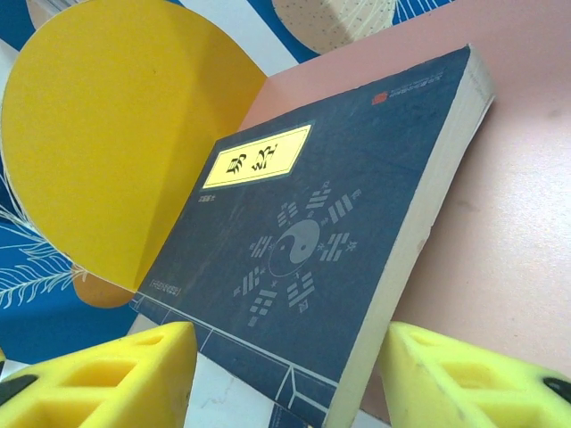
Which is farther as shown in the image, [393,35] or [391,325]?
[393,35]

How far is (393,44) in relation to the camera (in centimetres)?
19.1

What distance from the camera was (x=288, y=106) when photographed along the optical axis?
0.238m

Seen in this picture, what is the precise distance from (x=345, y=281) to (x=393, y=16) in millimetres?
425

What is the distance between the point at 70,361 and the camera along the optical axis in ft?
0.227

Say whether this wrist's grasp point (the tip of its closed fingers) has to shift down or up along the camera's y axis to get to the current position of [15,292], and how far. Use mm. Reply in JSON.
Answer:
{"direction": "down", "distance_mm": 121}

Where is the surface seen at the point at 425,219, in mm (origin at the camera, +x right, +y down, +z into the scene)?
(41, 2, 100)

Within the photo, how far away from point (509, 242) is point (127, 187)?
21.2cm

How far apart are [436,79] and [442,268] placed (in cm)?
6.5

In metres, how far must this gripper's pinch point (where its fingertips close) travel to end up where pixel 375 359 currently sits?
0.024

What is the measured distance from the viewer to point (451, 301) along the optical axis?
10.4cm

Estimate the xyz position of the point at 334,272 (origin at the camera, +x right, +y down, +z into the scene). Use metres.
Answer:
(0.015, 0.018, 0.107)

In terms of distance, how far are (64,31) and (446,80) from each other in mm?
210

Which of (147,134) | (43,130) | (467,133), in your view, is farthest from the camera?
(147,134)

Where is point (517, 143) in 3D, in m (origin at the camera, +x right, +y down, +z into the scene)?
(0.078, -0.024, 0.116)

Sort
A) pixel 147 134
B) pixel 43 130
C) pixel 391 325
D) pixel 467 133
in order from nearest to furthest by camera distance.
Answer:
pixel 391 325
pixel 467 133
pixel 43 130
pixel 147 134

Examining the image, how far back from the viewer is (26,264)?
0.688 meters

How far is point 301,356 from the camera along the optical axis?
0.102 meters

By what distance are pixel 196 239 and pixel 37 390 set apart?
0.152 m

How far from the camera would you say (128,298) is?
81.7 centimetres

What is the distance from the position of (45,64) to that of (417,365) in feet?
0.768

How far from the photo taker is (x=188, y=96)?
253mm

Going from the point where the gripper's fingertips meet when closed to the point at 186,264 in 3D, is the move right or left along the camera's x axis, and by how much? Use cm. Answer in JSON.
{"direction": "left", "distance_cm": 5.8}

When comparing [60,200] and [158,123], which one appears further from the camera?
[158,123]

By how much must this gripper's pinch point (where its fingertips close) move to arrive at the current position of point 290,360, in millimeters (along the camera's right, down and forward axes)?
(1, 10, 10)

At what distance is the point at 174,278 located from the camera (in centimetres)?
20.3

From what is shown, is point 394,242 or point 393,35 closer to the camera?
point 394,242
